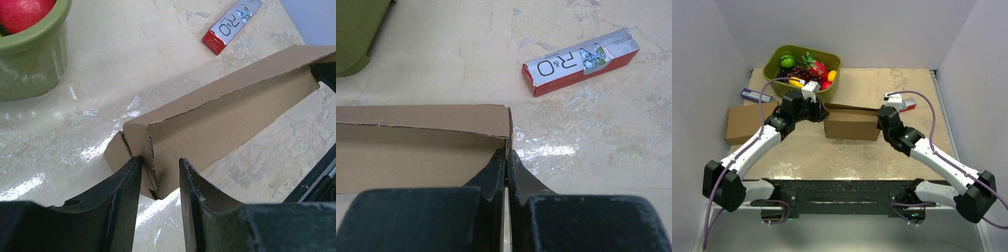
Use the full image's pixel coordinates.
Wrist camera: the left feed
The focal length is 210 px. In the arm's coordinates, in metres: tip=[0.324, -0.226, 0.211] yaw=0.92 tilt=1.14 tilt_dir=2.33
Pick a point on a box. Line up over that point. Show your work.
Box: at (225, 121)
Going straight down, the gripper lands at: (153, 163)
Gap right in the image: about 0.070 m
Gap up in the image: about 0.042 m
Image right, in the arm's axes = (cos(yaw), sin(yaw)) = (cos(0.92), sin(0.92)) = (0.606, 0.796)
Image up, in the arm's axes = (-sin(yaw), cos(yaw)) = (-0.796, 0.606)
Move = gap right * image right + gap up * image up = 0.070 * (0.606, 0.796) + 0.042 * (-0.796, 0.606) = (0.009, 0.081) m
Goal = tip + move = (0.324, -0.226) + (0.009, 0.081) = (0.333, -0.145) m
Distance to move = sqrt(0.009^2 + 0.081^2) = 0.081 m
Already lined up (within 0.02 m)? 0.081 >= 0.02, so no
